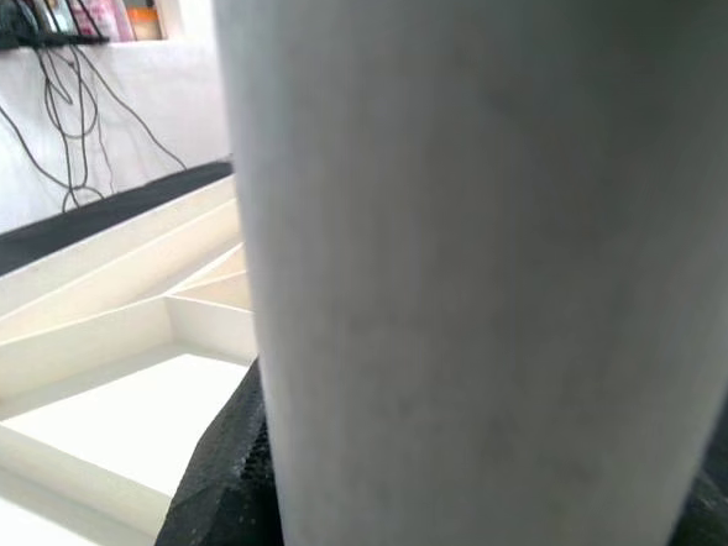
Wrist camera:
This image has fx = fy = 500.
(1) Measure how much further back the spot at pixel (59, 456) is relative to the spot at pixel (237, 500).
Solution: Roughly 0.160m
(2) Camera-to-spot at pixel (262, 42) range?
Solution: Roughly 0.044m
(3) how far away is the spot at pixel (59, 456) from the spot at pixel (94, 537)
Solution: Roughly 0.040m
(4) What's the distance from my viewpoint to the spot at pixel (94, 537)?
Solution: Roughly 0.203m
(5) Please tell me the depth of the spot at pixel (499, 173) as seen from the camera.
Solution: Roughly 0.042m
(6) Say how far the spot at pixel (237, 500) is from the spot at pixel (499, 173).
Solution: Roughly 0.049m
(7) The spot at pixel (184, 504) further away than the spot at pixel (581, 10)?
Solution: Yes
